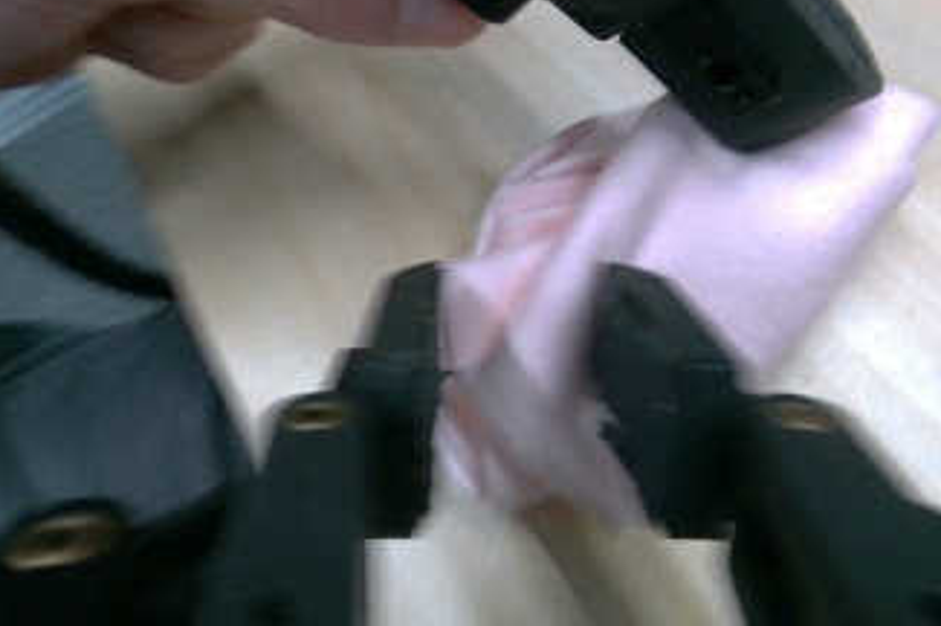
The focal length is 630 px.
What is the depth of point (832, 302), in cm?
12.4
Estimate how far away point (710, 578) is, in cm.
11.0
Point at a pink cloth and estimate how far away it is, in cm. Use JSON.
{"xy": [751, 227], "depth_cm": 9.7}
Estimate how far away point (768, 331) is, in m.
0.10
